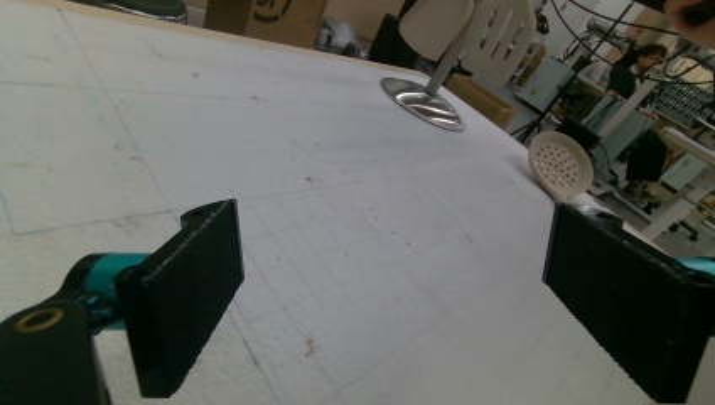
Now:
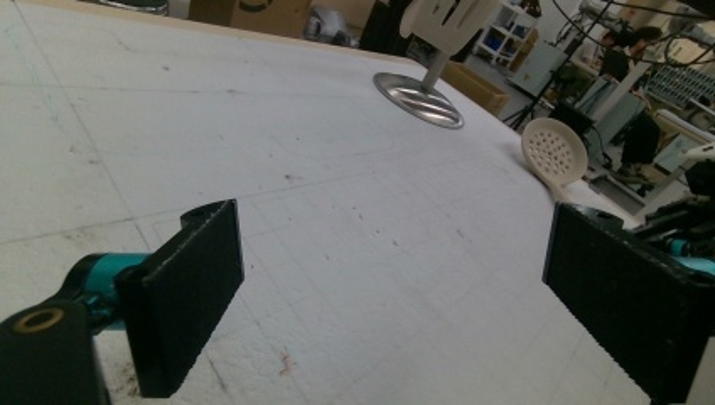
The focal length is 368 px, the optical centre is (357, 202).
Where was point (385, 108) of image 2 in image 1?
[397, 117]
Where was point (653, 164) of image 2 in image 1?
[660, 182]
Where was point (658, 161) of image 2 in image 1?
[665, 179]
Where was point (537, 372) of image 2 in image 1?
[541, 369]
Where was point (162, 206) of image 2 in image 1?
[197, 201]
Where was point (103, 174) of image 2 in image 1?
[144, 170]
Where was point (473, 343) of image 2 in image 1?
[481, 339]
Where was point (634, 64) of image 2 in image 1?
[641, 83]
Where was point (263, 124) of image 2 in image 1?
[285, 129]
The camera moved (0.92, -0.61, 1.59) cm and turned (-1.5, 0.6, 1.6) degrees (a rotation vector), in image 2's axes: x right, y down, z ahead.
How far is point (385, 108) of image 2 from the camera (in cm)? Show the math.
Same point in image 1: (397, 117)
Lens distortion: small
Without the rotation = (397, 117) rotated by (1.5, -0.6, -1.6) degrees = (391, 106)
Parallax in x = 391 - 385 = 6 px, too small to triangulate
Estimated depth: about 45.8 cm
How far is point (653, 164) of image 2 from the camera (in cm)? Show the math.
Same point in image 1: (660, 182)
Lens distortion: small
Without the rotation = (660, 182) rotated by (1.5, -0.6, -1.6) degrees = (653, 164)
Parallax in x = 653 - 653 = 0 px, too small to triangulate
Estimated depth: about 333.3 cm
